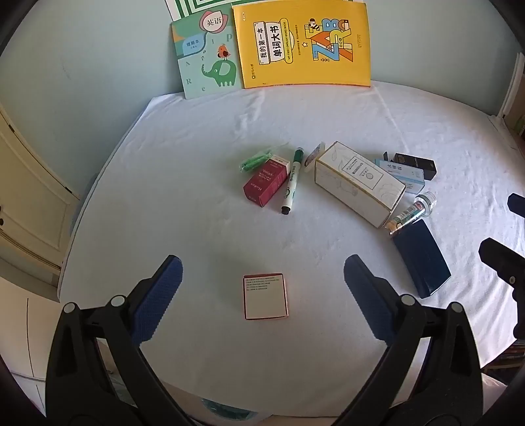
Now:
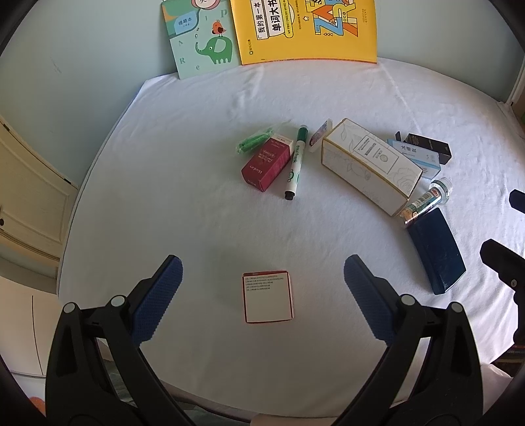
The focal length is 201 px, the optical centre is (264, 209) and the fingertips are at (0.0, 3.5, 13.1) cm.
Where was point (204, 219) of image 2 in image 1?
[206, 228]
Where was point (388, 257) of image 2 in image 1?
[374, 263]
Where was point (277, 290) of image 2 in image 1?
[274, 290]
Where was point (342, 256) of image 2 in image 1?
[334, 260]
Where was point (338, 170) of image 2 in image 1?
[329, 188]
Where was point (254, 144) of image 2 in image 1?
[255, 164]
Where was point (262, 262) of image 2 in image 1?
[260, 265]
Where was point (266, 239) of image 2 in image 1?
[266, 246]
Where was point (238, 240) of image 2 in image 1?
[241, 247]
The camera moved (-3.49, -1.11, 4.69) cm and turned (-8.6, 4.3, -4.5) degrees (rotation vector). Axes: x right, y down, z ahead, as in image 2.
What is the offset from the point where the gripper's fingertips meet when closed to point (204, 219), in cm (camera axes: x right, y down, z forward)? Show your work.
Same point in image 1: (206, 228)
Lens distortion: too large to triangulate
Estimated depth ≈ 27.2 cm
Right of the camera ≈ -8.4 cm
Down from the camera ≈ 1.4 cm
Offset = (right, down, depth) - fingertips = (-8.4, 1.4, 27.2) - (0.0, 3.5, 13.1) = (-8.4, -2.1, 14.1) cm
Between the fingers? no
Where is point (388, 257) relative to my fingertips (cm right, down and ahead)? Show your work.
Same point in image 1: (374, 263)
Lens distortion: too large to triangulate
Estimated depth ≈ 21.5 cm
Right of the camera ≈ 15.6 cm
Down from the camera ≈ 6.0 cm
Offset = (right, down, depth) - fingertips = (15.6, 6.0, 21.5) - (0.0, 3.5, 13.1) = (15.6, 2.5, 8.4) cm
Between the fingers? no
